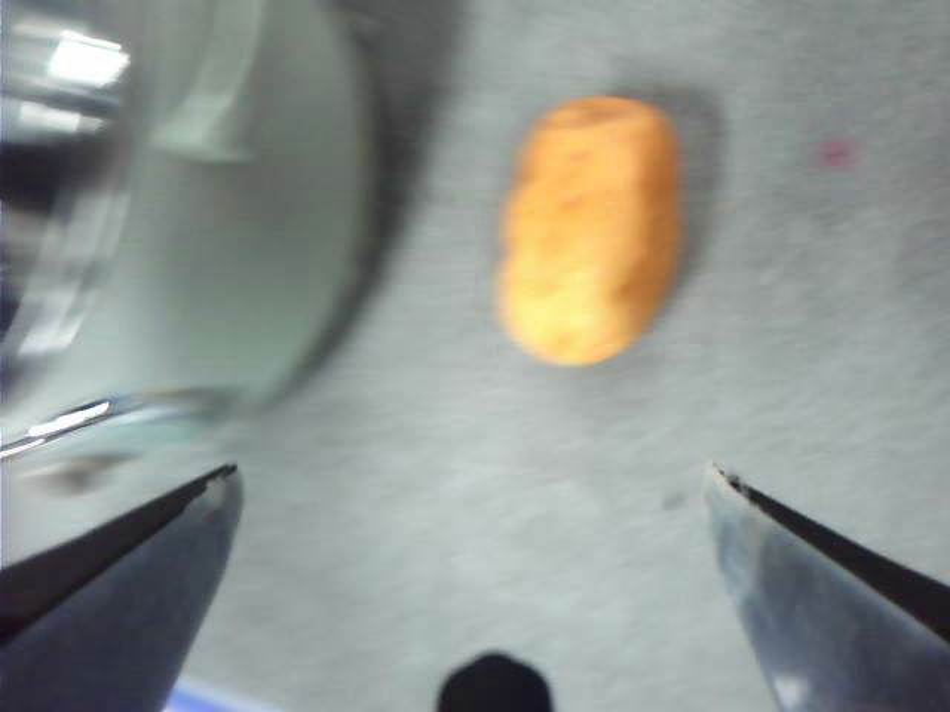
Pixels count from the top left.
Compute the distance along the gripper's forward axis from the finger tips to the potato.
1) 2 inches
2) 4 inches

2

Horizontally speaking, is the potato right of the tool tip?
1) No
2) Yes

2

